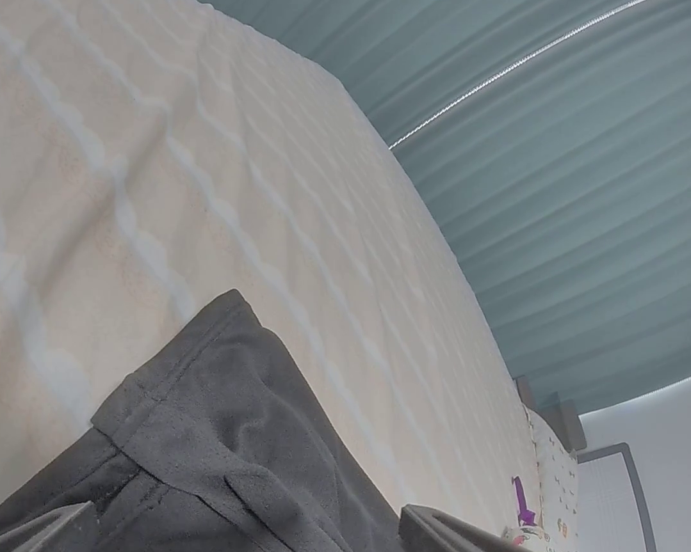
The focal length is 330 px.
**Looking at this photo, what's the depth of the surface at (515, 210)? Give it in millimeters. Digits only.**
1470

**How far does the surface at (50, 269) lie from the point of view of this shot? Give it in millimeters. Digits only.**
104

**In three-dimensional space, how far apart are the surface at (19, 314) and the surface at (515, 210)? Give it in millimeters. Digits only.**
1663

